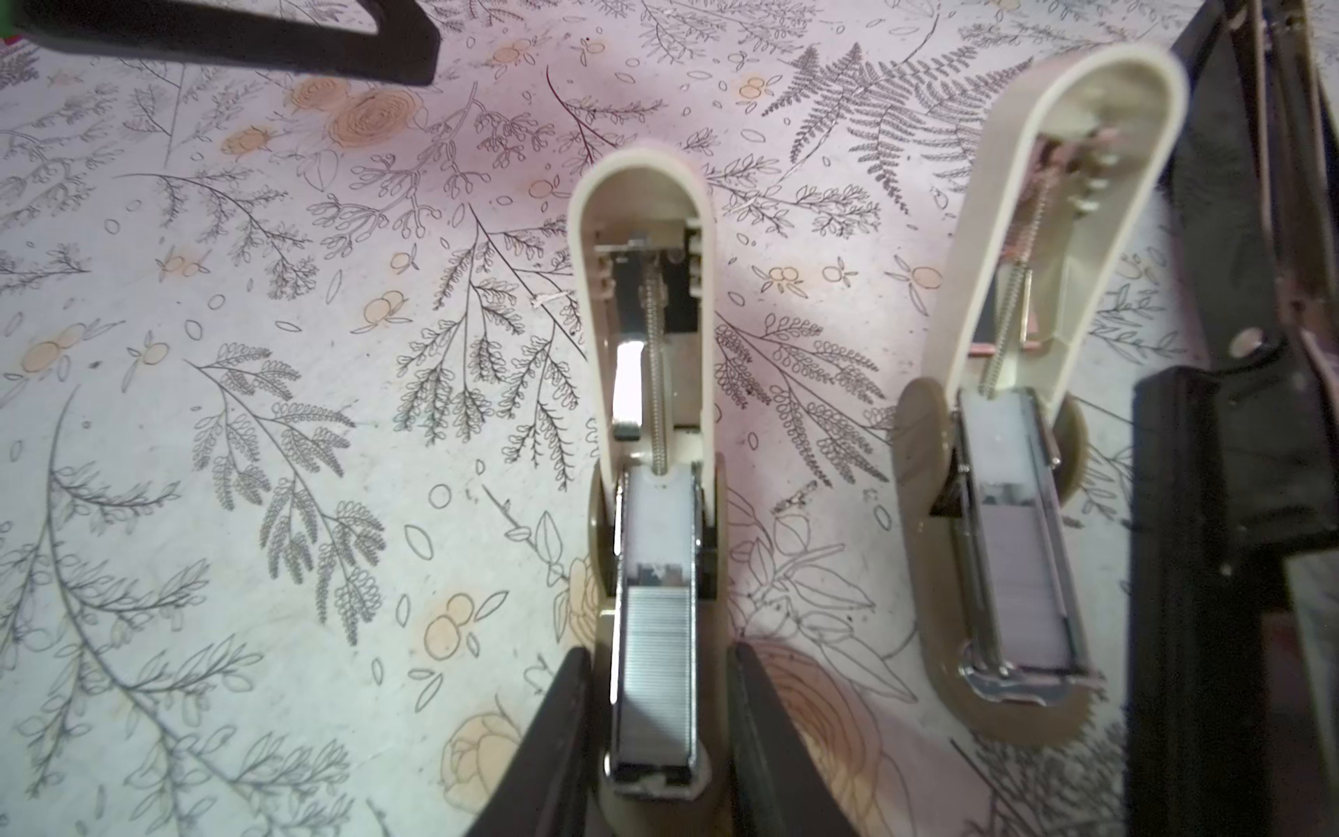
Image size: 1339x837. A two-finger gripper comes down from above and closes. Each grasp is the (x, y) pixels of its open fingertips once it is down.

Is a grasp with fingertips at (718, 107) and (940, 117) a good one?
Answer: No

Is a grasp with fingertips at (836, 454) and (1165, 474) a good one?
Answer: Yes

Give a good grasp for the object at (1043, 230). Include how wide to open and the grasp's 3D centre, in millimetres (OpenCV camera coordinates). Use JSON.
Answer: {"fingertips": [[868, 456], [1126, 474]], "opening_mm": 50, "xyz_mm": [70, 12, 98]}

